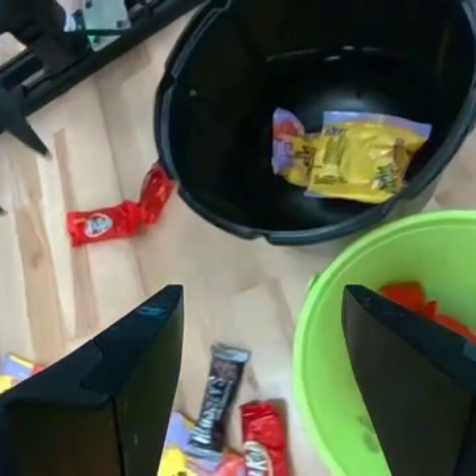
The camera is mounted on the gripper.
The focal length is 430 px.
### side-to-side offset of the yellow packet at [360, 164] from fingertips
Close to 3 inches right.

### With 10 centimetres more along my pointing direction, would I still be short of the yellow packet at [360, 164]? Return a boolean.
true

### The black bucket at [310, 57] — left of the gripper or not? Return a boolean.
false

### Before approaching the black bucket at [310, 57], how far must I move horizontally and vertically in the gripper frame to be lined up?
The gripper should go 2 inches right and 3 inches up.

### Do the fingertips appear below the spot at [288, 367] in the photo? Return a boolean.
False.

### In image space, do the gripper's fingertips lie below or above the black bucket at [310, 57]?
The gripper's fingertips appear below the black bucket at [310, 57] in the shot.

